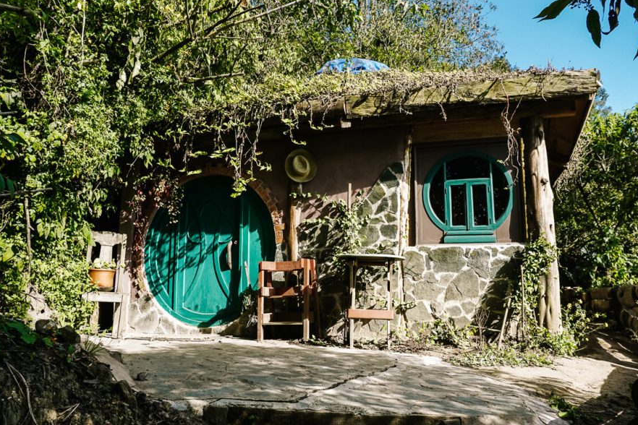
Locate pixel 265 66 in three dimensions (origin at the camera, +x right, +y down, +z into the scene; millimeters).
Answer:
(-1192, -3291, 12125)

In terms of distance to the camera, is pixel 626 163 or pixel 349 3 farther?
pixel 626 163

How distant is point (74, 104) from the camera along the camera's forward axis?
248 inches

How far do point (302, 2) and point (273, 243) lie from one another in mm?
3374

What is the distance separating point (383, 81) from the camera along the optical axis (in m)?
7.09

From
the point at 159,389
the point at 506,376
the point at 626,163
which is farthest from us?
the point at 626,163

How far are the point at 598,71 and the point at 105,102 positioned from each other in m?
5.99

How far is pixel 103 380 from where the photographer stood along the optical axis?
3003mm

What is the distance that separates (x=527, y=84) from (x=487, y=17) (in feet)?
37.6

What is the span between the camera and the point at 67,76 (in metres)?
6.17

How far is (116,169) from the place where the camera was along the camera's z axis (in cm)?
700

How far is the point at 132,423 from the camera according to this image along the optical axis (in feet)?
9.14

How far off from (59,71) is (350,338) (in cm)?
449

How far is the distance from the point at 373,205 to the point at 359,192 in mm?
267

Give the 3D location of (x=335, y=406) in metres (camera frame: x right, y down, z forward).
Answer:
(0.11, 1.21, 3.38)

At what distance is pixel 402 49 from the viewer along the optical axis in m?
15.7

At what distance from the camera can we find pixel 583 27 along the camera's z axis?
176 centimetres

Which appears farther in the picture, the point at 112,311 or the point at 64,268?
the point at 112,311

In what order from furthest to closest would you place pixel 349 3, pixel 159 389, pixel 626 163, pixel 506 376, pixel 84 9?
pixel 626 163
pixel 349 3
pixel 84 9
pixel 506 376
pixel 159 389

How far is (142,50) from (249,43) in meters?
3.96

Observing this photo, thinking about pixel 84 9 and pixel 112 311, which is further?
pixel 112 311

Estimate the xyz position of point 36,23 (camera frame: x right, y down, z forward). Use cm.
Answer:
(-304, -204, 585)

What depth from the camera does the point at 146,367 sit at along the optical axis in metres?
4.52
